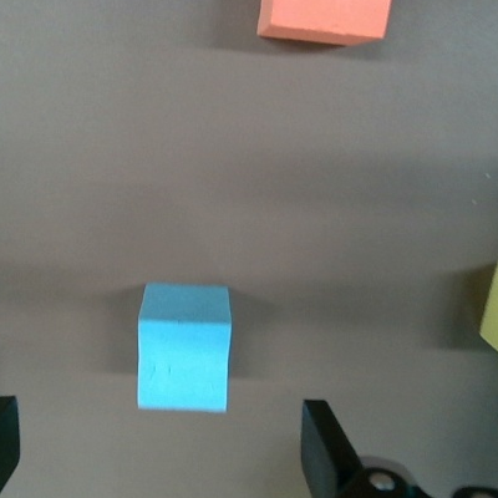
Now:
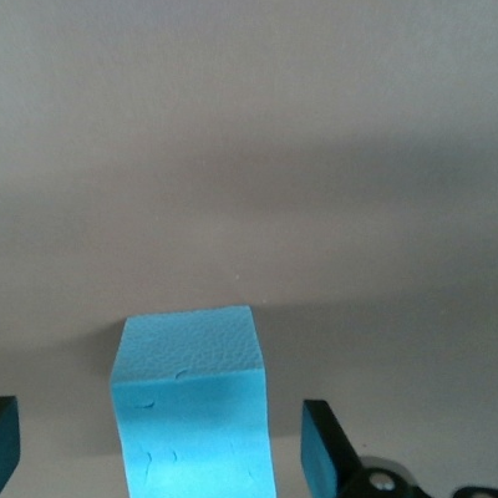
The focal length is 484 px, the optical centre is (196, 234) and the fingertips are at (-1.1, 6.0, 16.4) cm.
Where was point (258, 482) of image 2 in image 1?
[216, 394]
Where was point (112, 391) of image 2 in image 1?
[138, 325]
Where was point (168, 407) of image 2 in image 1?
[170, 340]
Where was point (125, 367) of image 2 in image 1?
[145, 313]
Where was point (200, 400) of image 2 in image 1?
[190, 338]
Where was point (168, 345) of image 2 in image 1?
[173, 303]
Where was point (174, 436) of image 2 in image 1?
[171, 358]
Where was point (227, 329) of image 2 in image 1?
[211, 298]
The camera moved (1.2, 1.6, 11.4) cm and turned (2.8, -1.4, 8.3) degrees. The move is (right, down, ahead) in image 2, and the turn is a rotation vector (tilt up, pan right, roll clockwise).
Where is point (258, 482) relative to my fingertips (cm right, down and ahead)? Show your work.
Same point in image 1: (216, 394)
Lens distortion: small
Without the rotation = (216, 394) rotated by (-2.8, 1.4, -8.3) degrees = (253, 415)
Shift in y = 415 - 482 = -67 px
Pixels from centre = 415 - 234 = 181 px
Depth = (focal length × move down - pixels from centre × move ahead) / shift = (484 × 1.6 - 181 × 11.4) / (-67) = (774.4 - 2063.4) / (-67) = -1289 / (-67) = 19.2 cm
Right of the camera = (x - centre x) × depth / focal length = (258 - 196) × 19.2 / 484 = 2.5 cm
Down from the camera = (y - centre y) × depth / focal length = (482 - 234) × 19.2 / 484 = 9.8 cm
Offset = (right, down, depth) - fingertips = (2.5, 9.8, 19.2) - (-1.1, 6.0, 16.4) = (3.6, 3.8, 2.8) cm
Between the fingers? no
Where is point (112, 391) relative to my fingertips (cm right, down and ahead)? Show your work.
Same point in image 1: (138, 325)
Lens distortion: small
Without the rotation = (138, 325) rotated by (-2.8, 1.4, -8.3) degrees = (165, 356)
Shift in x = 165 - 112 = 53 px
Pixels from centre = 165 - 196 = -31 px
Depth = (focal length × move right - pixels from centre × move ahead) / shift = (484 × 1.2 - (-31) × 11.4) / 53 = (580.8 - (-353.4)) / 53 = 934.2 / 53 = 17.6 cm
Right of the camera = (x - centre x) × depth / focal length = (112 - 196) × 17.6 / 484 = -3.1 cm
Down from the camera = (y - centre y) × depth / focal length = (391 - 234) × 17.6 / 484 = 5.7 cm
Offset = (right, down, depth) - fingertips = (-3.1, 5.7, 17.6) - (-1.1, 6.0, 16.4) = (-2.0, -0.3, 1.2) cm
Between the fingers? maybe
